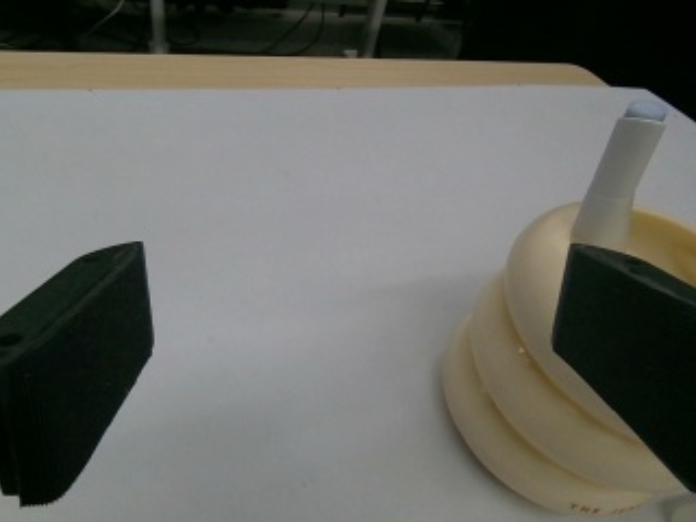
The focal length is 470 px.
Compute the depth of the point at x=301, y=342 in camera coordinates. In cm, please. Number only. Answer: 23.3
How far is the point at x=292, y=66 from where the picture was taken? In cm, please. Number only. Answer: 46.1
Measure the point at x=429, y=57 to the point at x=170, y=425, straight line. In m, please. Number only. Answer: 2.074
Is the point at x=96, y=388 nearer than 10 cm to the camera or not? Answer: Yep.
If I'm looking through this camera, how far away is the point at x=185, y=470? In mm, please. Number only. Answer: 181
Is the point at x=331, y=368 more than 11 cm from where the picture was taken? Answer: Yep.
